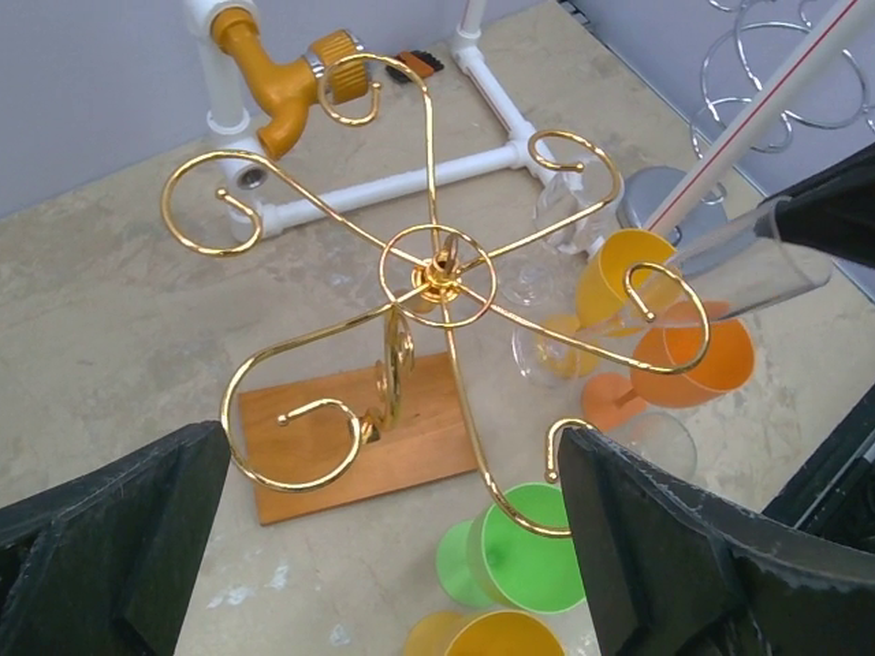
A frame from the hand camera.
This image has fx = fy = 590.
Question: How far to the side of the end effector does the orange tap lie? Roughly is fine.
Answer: Estimate: 7 cm to the left.

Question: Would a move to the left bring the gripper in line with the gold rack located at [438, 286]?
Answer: No.

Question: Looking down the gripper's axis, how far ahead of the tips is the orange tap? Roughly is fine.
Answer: Around 25 cm forward.

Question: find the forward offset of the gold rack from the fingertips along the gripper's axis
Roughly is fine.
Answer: The gold rack: 12 cm.

